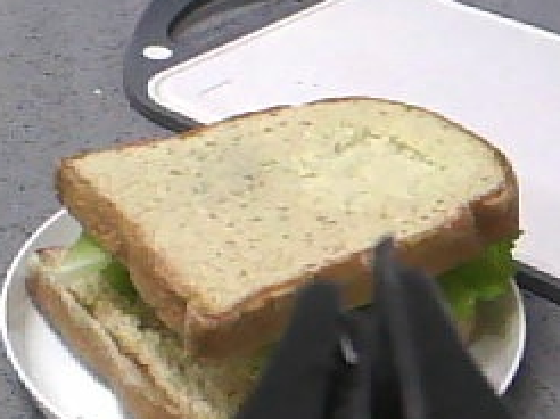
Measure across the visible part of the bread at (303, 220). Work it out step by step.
True size ~ 13.7 cm
Edge pixels: (124, 263), (511, 171)
Size in the image = sqrt((511 - 124)**2 + (263 - 171)**2) = 398 px
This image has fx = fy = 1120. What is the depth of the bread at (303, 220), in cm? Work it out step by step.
Depth = focal length * true size / size in the image = 1120 * 13.7 / 398 = 38.6 cm
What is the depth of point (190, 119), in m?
0.55
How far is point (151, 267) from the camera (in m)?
0.34
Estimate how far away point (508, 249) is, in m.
0.39
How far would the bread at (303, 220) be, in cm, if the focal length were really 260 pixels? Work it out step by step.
Depth = focal length * true size / size in the image = 260 * 13.7 / 398 = 8.9 cm
